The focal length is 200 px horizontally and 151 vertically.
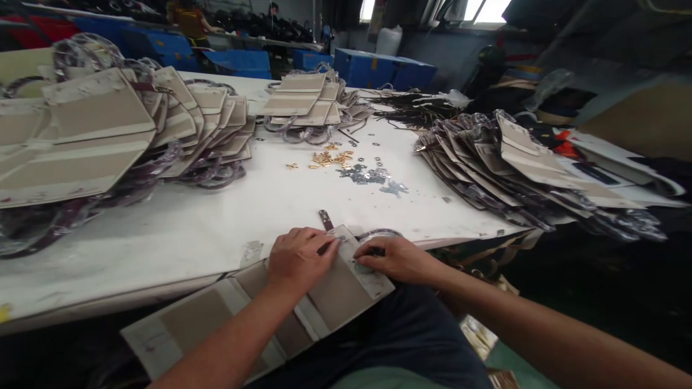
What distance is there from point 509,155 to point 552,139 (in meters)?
0.67

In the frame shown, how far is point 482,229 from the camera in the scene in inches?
19.06

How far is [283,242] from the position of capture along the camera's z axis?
0.35m

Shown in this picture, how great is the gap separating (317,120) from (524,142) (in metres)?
0.74

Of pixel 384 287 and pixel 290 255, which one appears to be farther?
pixel 384 287

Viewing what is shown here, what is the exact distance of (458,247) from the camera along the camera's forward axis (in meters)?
1.32

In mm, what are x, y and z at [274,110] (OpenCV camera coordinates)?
(-246, -393, 671)

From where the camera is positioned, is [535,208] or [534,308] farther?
[535,208]

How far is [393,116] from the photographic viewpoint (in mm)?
1076

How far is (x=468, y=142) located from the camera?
0.69 m

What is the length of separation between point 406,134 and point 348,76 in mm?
1668

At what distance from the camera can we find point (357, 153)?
69.5 centimetres

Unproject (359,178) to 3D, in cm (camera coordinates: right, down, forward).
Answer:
(4.1, -6.5, 58.5)

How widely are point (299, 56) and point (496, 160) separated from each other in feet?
14.64

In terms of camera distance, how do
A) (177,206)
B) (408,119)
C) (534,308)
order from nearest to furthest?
(534,308)
(177,206)
(408,119)

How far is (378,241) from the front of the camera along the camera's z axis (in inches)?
12.95

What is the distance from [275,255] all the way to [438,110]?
1.40 metres

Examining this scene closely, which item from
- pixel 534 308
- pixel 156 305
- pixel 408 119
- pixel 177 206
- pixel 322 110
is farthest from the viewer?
pixel 408 119

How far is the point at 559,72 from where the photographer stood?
3.512 ft

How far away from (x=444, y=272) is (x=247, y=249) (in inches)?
13.02

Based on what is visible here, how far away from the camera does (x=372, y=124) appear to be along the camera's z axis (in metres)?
0.93

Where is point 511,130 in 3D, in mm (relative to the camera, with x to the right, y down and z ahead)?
(577, -301, 648)

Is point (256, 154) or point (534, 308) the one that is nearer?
point (534, 308)
